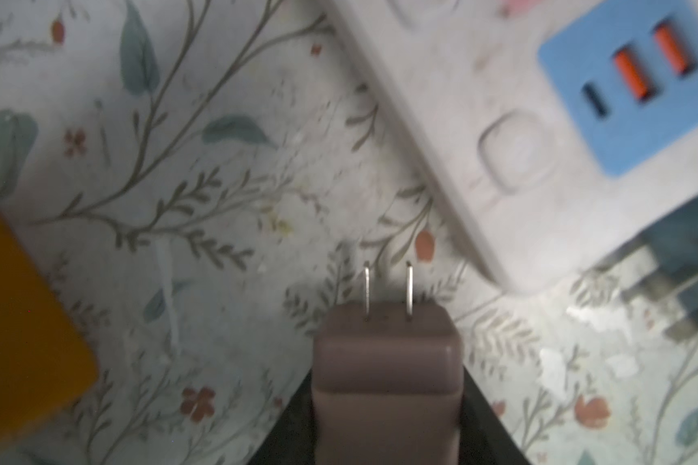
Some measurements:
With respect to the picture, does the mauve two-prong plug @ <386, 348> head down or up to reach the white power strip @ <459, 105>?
up
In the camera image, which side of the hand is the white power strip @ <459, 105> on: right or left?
right
